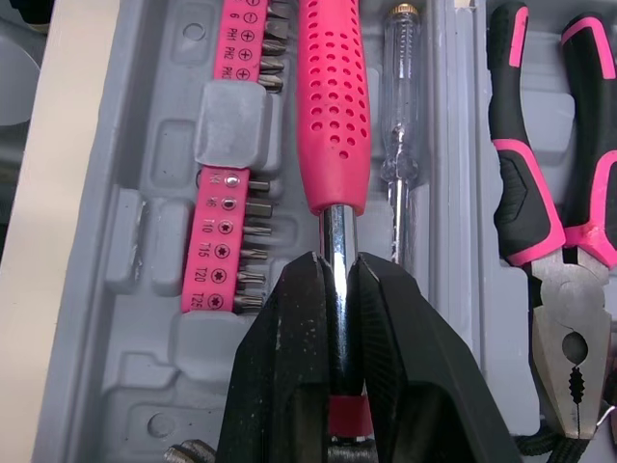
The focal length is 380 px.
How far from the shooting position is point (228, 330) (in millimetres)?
112

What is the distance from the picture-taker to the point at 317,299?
0.238 feet

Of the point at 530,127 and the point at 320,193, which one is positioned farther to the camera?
the point at 530,127

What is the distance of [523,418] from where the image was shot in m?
0.116

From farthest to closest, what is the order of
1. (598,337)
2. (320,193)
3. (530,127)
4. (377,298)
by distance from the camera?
(530,127)
(598,337)
(320,193)
(377,298)

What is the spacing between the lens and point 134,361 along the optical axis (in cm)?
11.7

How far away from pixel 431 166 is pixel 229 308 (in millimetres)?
81

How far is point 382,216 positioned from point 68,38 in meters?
0.139

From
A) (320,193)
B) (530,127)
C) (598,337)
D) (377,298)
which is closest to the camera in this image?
(377,298)

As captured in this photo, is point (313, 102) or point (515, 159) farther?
point (515, 159)

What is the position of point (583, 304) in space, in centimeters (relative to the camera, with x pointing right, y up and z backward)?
(9.2, -2.3, -12.5)

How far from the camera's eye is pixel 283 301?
7.2cm

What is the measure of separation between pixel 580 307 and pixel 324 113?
0.106 meters

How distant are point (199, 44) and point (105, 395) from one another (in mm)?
126

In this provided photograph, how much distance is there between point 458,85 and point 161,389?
0.143 meters

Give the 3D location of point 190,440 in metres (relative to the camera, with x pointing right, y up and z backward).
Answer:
(-0.037, -0.064, -0.116)

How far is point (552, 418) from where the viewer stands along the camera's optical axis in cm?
11.9

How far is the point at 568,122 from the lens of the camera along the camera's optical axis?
0.482 ft

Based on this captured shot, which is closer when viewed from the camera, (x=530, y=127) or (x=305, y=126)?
(x=305, y=126)

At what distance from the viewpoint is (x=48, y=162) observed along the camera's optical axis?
13.6cm

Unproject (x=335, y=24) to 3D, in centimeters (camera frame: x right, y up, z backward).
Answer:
(0.8, 6.5, -11.5)

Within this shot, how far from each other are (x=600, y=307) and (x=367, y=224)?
8.3 centimetres

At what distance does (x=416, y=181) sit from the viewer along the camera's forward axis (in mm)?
132
